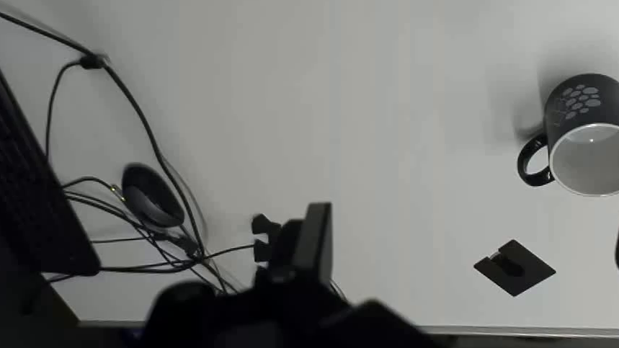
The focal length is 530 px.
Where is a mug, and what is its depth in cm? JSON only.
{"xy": [591, 120], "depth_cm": 46.4}
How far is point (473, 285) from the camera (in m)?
0.77
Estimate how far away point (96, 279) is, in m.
1.03
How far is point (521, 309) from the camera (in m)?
0.78
